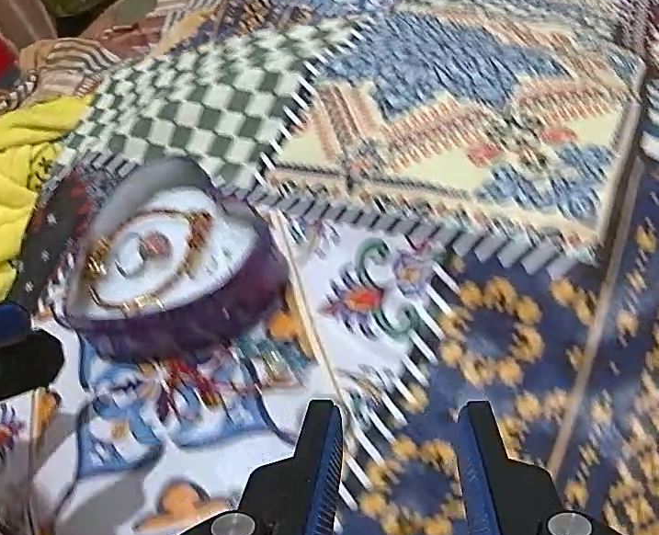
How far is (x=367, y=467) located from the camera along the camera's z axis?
0.632 feet

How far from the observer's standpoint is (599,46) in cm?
33.8

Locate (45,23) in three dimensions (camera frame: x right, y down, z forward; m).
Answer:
(-0.961, -0.803, 1.595)

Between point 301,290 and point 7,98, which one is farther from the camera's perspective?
point 7,98

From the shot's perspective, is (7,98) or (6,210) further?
(7,98)

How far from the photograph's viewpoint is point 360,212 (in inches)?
10.15

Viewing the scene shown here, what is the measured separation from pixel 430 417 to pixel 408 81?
0.171m

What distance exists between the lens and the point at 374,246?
0.250 m

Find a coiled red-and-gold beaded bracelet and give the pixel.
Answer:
(153, 262)

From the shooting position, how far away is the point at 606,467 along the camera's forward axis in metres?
0.175

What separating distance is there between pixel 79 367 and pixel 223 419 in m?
0.085

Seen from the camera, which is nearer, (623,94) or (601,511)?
(601,511)

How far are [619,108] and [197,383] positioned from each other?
0.240 meters

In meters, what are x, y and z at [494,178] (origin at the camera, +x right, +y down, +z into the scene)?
(0.070, -0.038, 0.235)

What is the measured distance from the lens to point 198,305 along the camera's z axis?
8.87 inches

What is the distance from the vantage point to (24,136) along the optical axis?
51.6 cm

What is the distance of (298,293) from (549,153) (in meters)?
0.130

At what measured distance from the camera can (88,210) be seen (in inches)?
13.08
